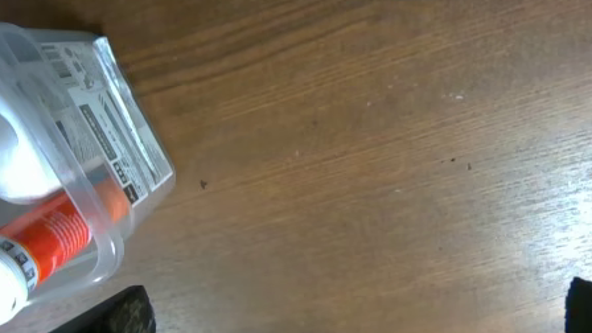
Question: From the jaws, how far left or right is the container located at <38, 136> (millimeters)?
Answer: 129mm left.

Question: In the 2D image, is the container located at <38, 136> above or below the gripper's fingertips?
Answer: Above.

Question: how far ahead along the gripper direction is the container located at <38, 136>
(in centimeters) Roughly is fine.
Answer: 9cm.

